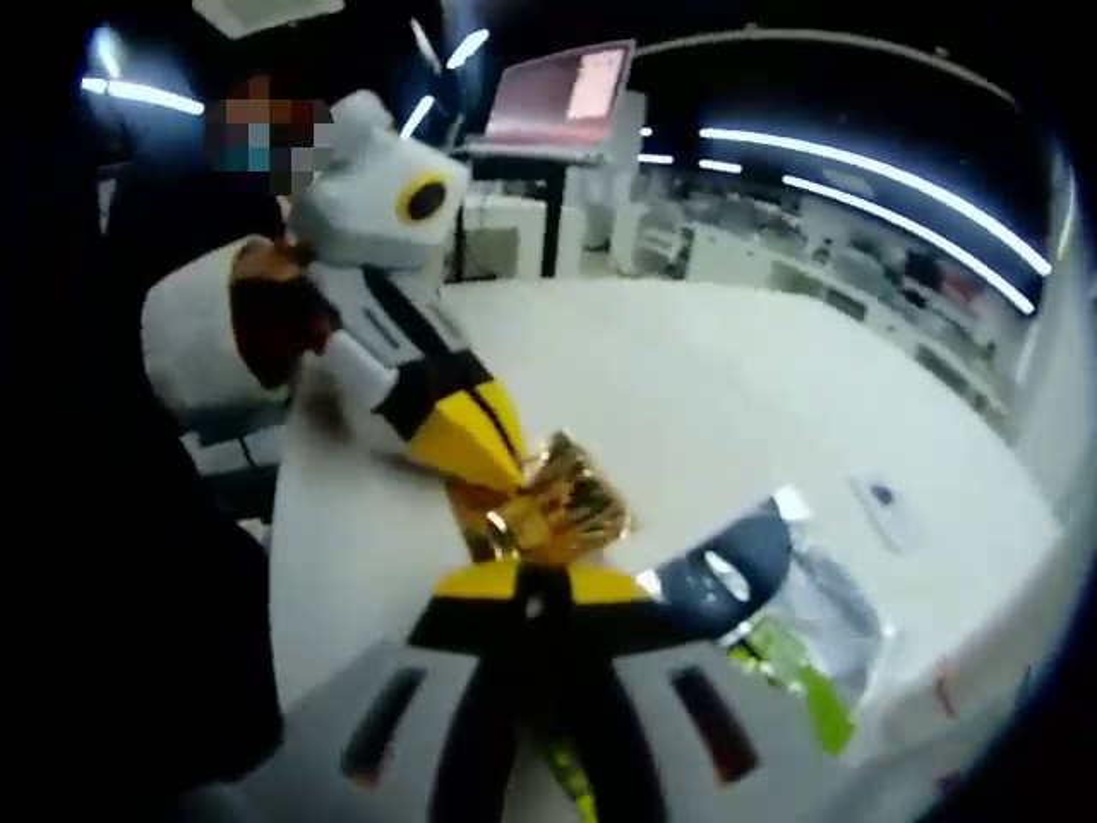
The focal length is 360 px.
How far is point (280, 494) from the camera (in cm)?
13.5
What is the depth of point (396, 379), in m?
0.135
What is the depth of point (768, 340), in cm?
38.2
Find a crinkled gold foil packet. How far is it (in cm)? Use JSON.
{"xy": [569, 513], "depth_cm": 13.9}
